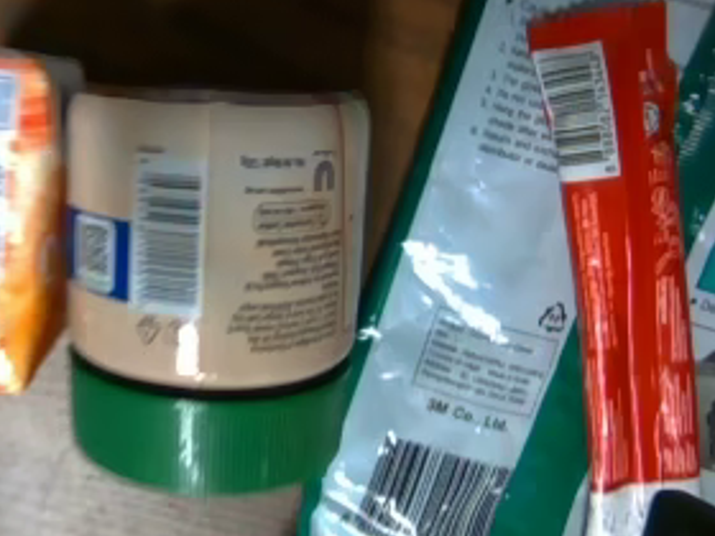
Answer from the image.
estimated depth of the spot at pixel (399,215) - 23 cm.
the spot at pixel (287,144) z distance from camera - 16 cm.
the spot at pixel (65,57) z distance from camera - 21 cm.
